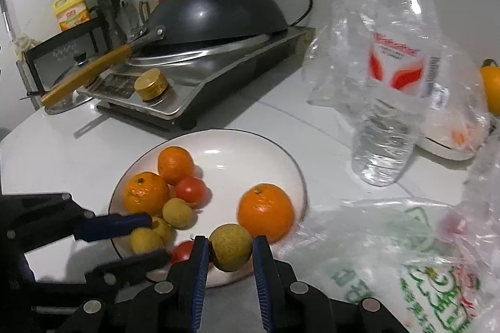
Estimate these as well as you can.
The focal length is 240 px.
Q: Jaw opening for the red tomato at pixel column 191, row 189, in centimeters?
A: Around 2.8 centimetres.
Q: How far is the bottle at pixel column 406, row 45 away from the white plate at pixel column 232, row 159, in centimeters?
A: Around 20.2 centimetres.
Q: If I'm looking through this camera, how far away is the bottle at pixel column 406, row 45, in centimeters?
A: Around 12.0 centimetres.
Q: Farther one, the red tomato at pixel column 191, row 189 or the white plate at pixel column 232, row 159?
A: The white plate.
